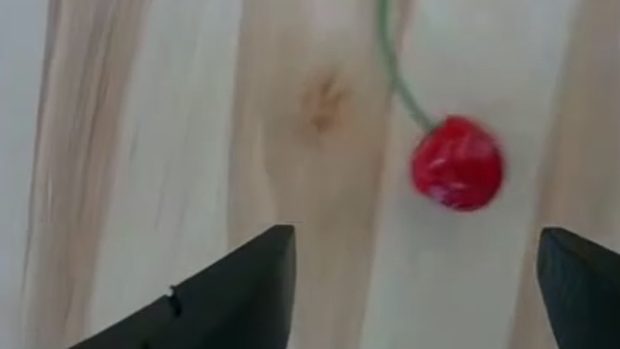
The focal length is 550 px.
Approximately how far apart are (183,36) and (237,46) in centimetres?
1.5

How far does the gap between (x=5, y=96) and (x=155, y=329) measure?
0.376ft

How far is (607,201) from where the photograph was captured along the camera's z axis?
184mm

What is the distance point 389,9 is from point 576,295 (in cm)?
10.7

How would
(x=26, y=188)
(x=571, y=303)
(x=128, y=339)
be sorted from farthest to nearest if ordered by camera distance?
(x=26, y=188), (x=571, y=303), (x=128, y=339)

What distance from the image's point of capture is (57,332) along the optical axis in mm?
166

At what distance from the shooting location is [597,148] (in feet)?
0.593

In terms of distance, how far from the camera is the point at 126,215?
16.4cm

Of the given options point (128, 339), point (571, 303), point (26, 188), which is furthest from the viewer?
point (26, 188)

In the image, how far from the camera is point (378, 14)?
165 mm

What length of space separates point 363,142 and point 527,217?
0.063 m

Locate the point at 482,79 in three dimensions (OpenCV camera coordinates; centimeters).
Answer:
(5.6, -3.1, 17.2)

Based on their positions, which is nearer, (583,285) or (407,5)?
(583,285)

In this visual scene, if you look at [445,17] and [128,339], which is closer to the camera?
[128,339]

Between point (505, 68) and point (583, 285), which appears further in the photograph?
point (505, 68)

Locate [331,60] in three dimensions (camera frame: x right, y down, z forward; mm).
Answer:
(7, -34, 165)

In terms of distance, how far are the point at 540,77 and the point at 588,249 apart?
0.100 meters

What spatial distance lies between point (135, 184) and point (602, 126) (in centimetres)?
15.2

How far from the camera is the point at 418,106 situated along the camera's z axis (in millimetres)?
171

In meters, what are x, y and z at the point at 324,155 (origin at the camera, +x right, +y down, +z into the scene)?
(0.005, -0.006, 0.169)

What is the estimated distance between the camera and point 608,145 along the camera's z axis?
181 mm

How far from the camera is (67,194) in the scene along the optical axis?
161 millimetres

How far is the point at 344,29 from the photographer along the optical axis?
164mm
